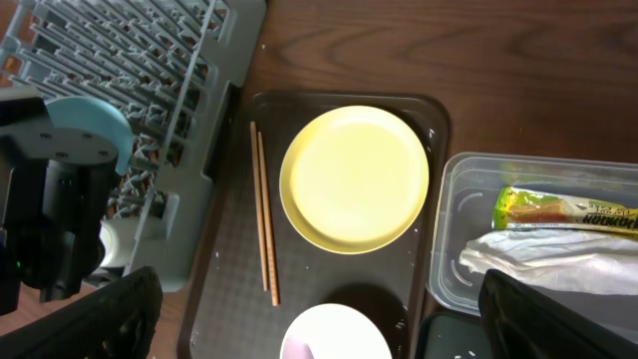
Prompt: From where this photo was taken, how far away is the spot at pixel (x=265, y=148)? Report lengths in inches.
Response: 18.5 inches

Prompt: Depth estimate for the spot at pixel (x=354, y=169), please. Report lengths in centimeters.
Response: 41.5 centimeters

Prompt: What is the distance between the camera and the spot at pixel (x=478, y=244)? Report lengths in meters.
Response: 0.332 meters

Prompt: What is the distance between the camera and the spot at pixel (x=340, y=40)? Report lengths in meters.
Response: 0.475 meters

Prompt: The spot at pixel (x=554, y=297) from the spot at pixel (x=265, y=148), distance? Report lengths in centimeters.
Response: 37.9 centimeters

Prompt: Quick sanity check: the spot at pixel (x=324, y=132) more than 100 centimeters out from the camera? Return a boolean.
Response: false

